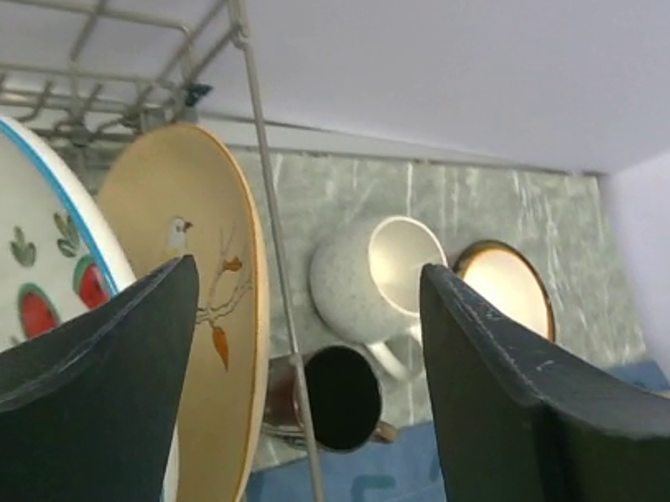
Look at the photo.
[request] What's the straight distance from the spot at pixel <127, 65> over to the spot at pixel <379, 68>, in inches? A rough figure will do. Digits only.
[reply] 7
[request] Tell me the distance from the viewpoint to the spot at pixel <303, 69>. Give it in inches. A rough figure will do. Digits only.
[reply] 19
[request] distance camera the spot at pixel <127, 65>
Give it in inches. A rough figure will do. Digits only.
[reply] 17
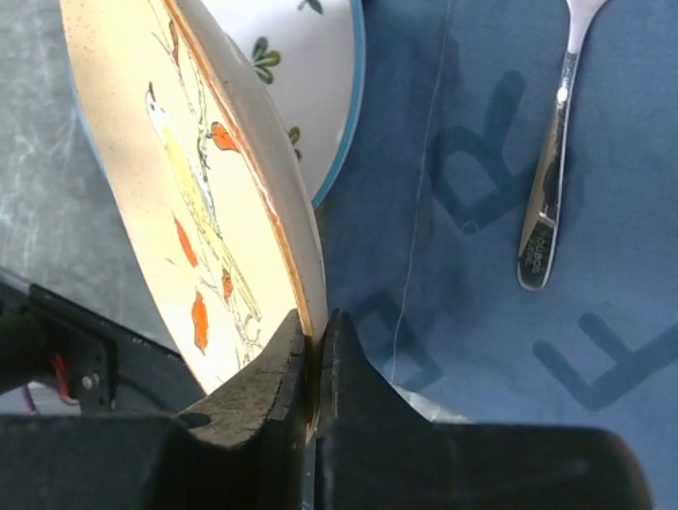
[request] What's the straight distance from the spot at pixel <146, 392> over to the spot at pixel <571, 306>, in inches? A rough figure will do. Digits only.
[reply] 12
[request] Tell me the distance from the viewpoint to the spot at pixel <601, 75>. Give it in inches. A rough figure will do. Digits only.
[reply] 8
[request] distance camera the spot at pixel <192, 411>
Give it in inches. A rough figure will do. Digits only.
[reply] 3
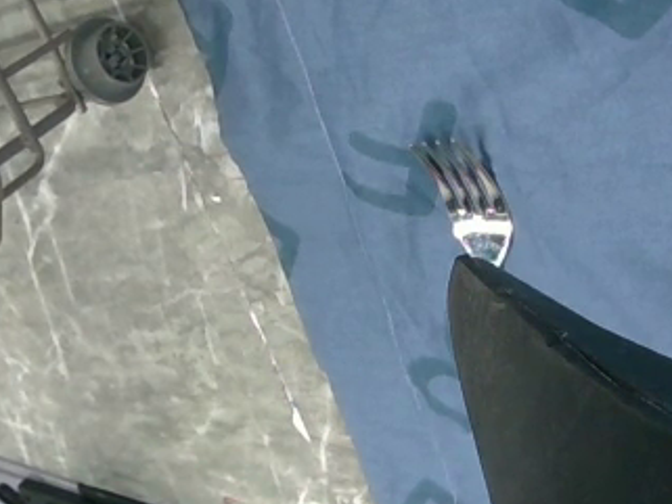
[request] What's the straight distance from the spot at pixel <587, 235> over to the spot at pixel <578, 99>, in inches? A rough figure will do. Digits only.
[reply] 2
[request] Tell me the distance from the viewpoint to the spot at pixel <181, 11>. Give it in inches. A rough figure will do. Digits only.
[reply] 12
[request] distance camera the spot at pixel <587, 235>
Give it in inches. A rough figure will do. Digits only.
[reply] 11
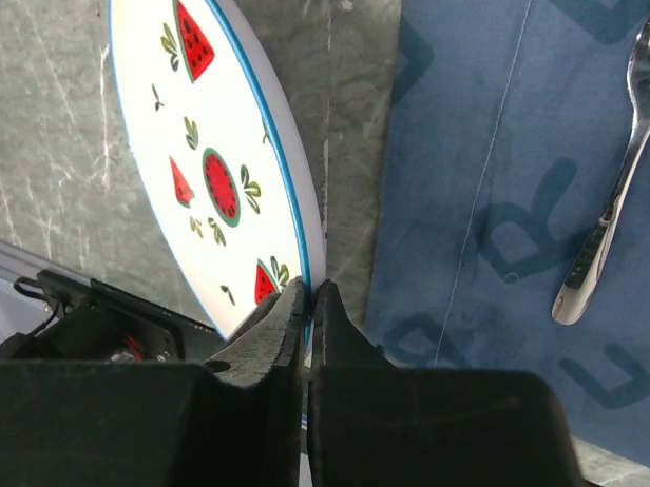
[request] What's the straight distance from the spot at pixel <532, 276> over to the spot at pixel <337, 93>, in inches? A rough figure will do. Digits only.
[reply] 5
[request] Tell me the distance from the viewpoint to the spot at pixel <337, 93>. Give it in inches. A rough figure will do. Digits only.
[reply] 8
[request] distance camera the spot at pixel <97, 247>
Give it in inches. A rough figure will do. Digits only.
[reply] 15
